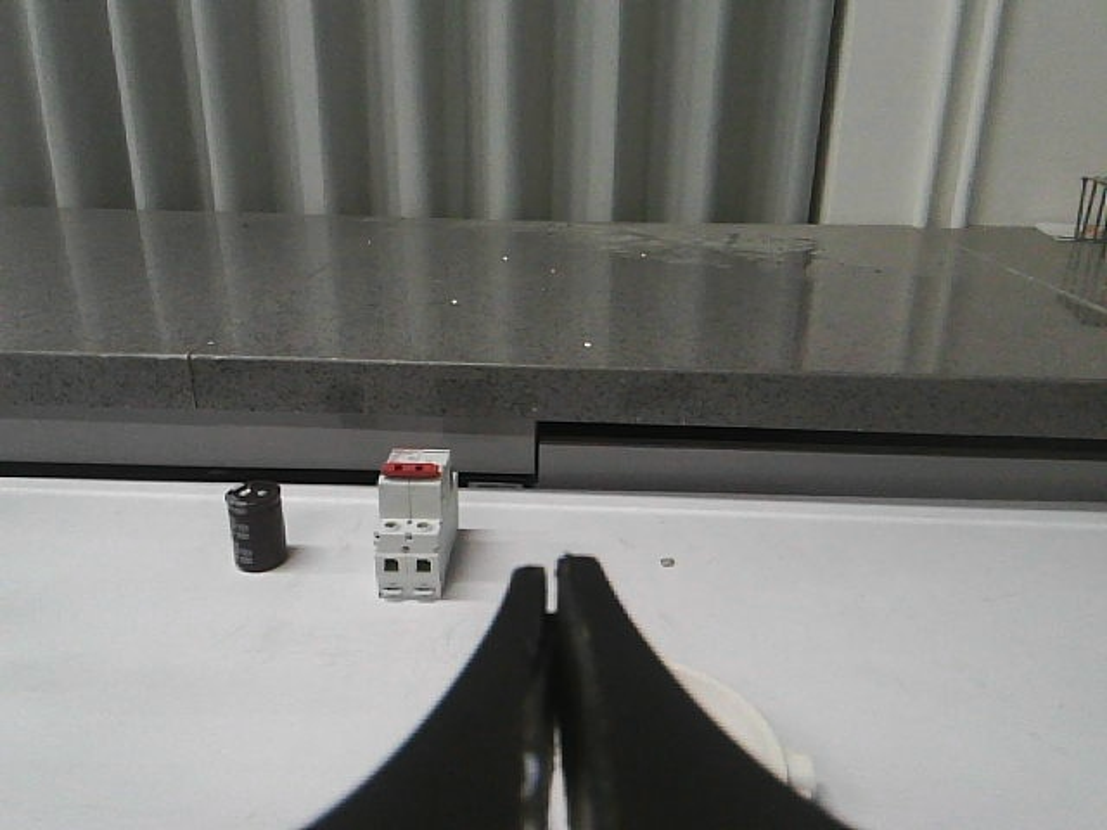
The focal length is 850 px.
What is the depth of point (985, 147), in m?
1.075
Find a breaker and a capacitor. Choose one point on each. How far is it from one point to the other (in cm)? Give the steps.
Breaker: at (417, 488), depth ≈ 46.6 cm
Capacitor: at (255, 510), depth ≈ 48.2 cm
Difference across the image ≈ 9.5 cm
Depth difference = 48.2 − 46.6 = 1.6 cm
Total distance = √(difference across the image² + depth difference²) = √(9.5² + 1.6²) = 9.6 cm
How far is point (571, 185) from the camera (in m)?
1.131
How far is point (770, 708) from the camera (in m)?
0.397
